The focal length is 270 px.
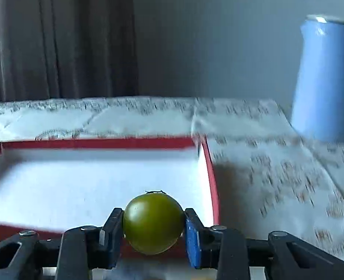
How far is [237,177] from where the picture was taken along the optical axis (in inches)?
14.13

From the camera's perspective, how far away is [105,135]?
0.490 meters

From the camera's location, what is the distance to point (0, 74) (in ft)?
2.620

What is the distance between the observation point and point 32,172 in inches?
14.08

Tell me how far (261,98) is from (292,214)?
94.9 centimetres

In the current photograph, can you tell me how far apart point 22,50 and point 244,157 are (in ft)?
2.828

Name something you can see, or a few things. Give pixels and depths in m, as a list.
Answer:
- green round fruit [153, 222]: 0.121 m

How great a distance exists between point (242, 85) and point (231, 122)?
27.33 inches

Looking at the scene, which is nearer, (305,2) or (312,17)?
(312,17)

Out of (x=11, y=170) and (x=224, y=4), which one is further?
(x=224, y=4)

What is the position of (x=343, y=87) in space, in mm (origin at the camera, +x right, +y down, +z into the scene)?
(312, -97, 428)

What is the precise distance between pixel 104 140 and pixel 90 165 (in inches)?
1.62

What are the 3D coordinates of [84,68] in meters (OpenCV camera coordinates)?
(-0.394, -0.327, 1.192)

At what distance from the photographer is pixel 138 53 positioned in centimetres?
138.4

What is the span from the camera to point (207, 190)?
0.296 meters

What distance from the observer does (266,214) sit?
0.936 feet

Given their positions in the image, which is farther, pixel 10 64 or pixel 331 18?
pixel 10 64

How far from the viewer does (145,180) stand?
347mm
